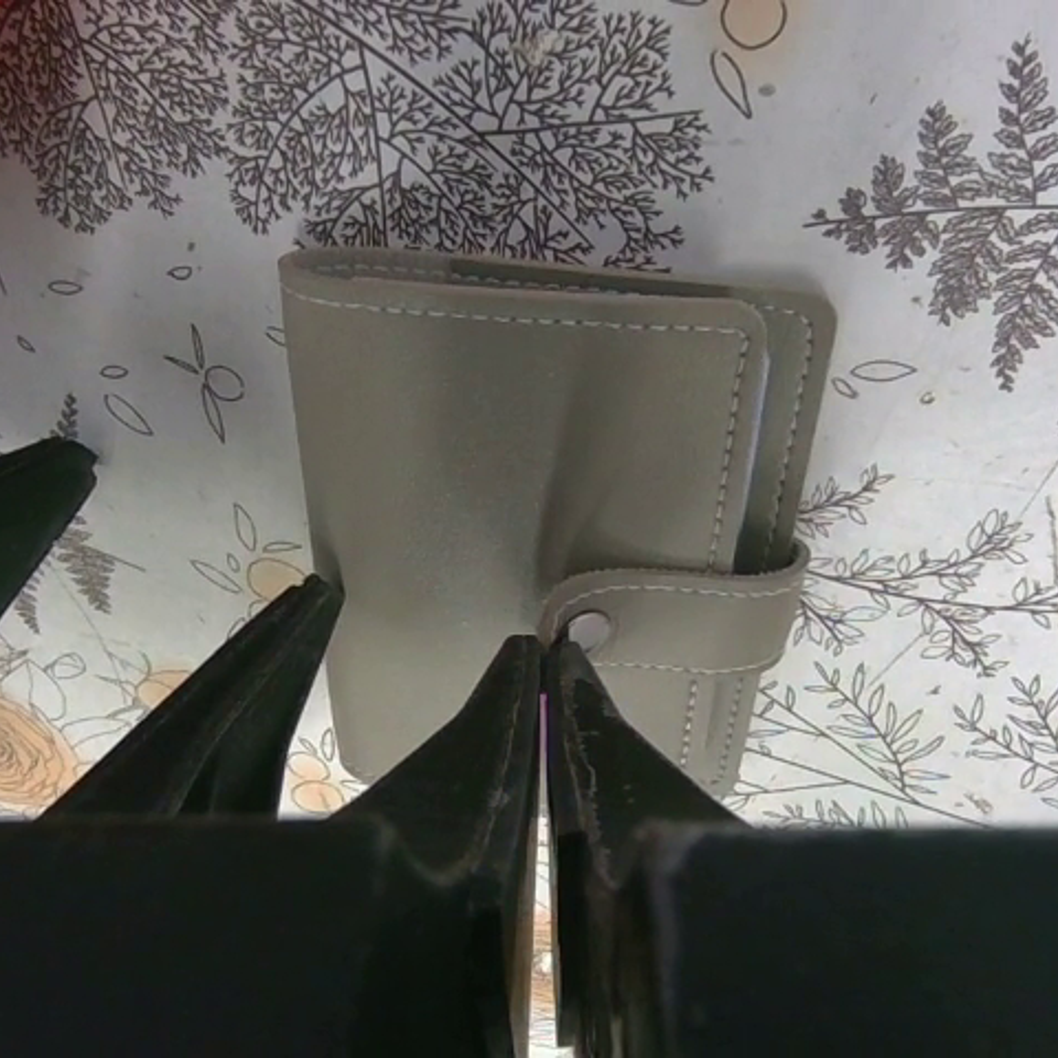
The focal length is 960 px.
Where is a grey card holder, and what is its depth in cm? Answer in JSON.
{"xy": [556, 417], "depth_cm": 14.1}
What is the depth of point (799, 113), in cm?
12.8
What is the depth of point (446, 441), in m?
0.147
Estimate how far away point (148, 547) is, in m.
0.185
